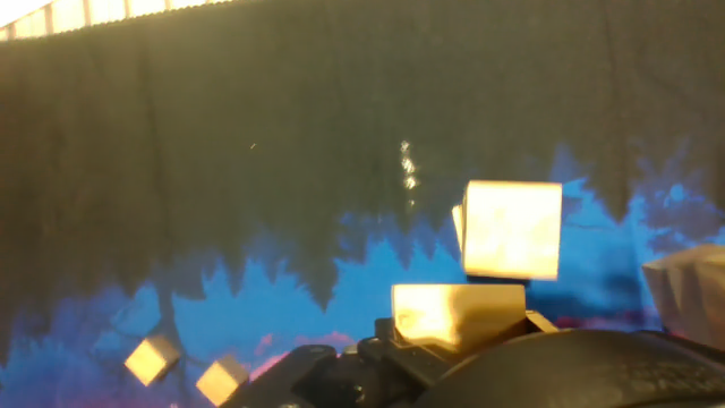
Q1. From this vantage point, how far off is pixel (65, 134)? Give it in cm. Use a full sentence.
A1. The z-distance from the camera to pixel (65, 134) is 53.3 centimetres.

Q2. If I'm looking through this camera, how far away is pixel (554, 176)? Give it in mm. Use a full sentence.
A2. In camera coordinates, pixel (554, 176) has a depth of 472 millimetres.

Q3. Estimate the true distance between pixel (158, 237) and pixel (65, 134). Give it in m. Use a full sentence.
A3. Between pixel (158, 237) and pixel (65, 134), the distance is 0.148 metres.

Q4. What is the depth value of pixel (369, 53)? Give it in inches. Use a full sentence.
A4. The estimated depth of pixel (369, 53) from the camera is 19.6 inches.

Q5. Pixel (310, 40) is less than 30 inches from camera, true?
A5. yes

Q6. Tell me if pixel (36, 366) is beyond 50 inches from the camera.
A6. no

